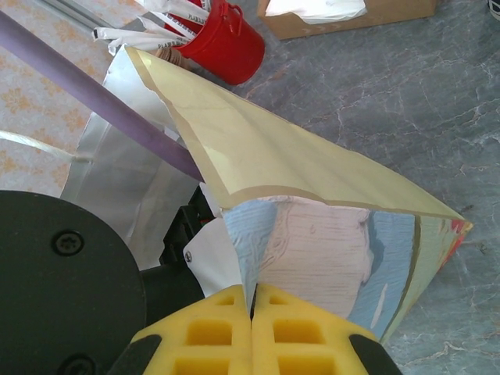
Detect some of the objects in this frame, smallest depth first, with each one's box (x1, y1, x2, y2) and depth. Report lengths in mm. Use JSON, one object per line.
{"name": "white wrapped stick", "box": [93, 27, 165, 41], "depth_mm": 342}
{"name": "white wrapped stick", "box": [108, 37, 183, 55], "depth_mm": 365}
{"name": "white wrapped stick", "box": [152, 12, 196, 39], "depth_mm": 408}
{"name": "red bucket", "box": [175, 0, 265, 85], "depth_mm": 414}

